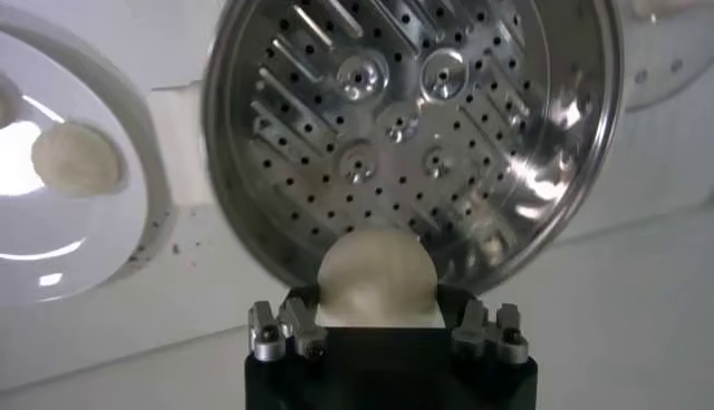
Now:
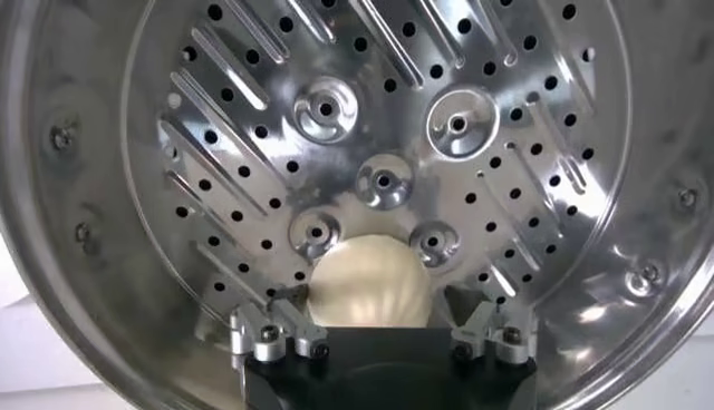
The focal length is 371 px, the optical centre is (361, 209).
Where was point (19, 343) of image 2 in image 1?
[104, 318]
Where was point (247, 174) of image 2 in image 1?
[310, 130]
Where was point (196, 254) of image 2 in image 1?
[278, 194]
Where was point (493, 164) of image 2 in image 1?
[468, 100]
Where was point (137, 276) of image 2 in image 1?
[250, 209]
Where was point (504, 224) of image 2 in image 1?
[480, 140]
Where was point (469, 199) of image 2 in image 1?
[455, 127]
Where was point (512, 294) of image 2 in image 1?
[492, 191]
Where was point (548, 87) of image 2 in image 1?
[495, 44]
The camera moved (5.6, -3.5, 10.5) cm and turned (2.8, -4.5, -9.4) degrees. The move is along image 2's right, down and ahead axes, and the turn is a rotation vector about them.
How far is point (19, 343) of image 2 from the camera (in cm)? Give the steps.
Match in image 1: (104, 318)
Lens distortion: small
Corrected for the turn = (104, 318) rotated by (-2.8, 4.5, 9.4) degrees = (127, 292)
Disparity in x = 127 - 19 = 108 px
Pixels from centre = 127 - 361 = -234 px
Depth = (focal length * move right - pixels from centre * move ahead) / disparity = (371 * 5.6 - (-234) * 10.5) / 108 = (2077.6 - (-2457)) / 108 = 4534.6 / 108 = 42.0 cm
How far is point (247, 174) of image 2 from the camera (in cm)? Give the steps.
Match in image 1: (310, 130)
Lens distortion: small
Corrected for the turn = (310, 130) rotated by (-2.8, 4.5, 9.4) degrees = (352, 144)
Disparity in x = 352 - 247 = 105 px
Pixels from centre = 352 - 361 = -9 px
Depth = (focal length * move right - pixels from centre * move ahead) / disparity = (371 * 5.6 - (-9) * 10.5) / 105 = (2077.6 - (-94.5)) / 105 = 2172.1 / 105 = 20.7 cm
